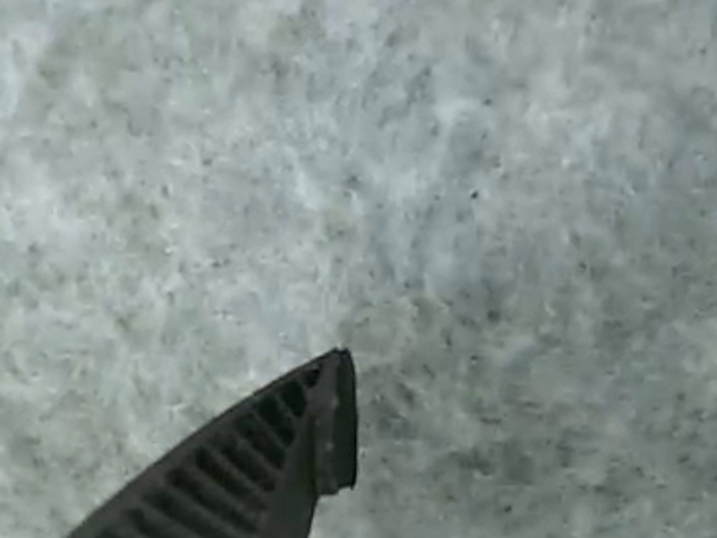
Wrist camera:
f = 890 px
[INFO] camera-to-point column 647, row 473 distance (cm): 14
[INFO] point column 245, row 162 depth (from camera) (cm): 13
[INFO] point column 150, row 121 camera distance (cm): 13
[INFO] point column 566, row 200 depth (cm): 13
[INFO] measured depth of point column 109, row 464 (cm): 14
